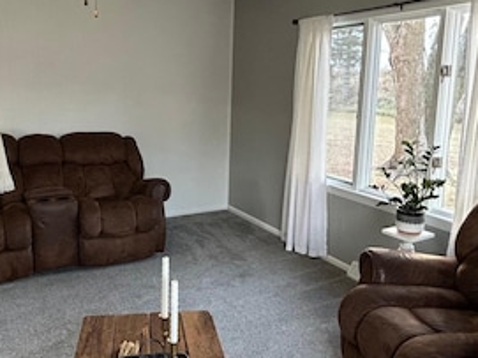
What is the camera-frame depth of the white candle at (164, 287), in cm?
174.1
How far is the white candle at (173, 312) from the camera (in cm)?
171.0
